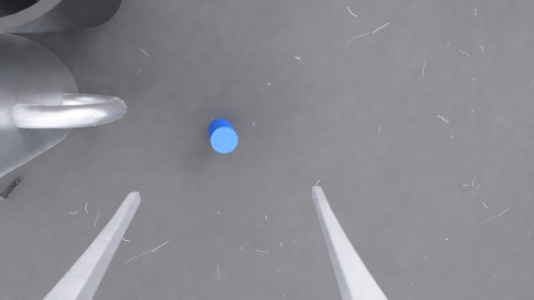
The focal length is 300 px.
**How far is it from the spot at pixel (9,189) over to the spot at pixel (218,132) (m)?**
0.142 meters

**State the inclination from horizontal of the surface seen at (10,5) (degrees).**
83°

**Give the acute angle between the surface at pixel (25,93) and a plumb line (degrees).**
0°

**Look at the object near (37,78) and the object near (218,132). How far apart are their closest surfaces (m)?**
0.050 meters

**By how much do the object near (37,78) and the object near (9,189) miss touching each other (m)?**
0.016 meters

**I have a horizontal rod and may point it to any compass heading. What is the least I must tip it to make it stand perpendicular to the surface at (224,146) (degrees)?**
90°

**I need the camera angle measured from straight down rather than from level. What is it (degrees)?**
21°

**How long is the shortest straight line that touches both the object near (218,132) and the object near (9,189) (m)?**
0.126 meters

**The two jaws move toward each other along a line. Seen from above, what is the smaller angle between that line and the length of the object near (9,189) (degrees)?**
45°

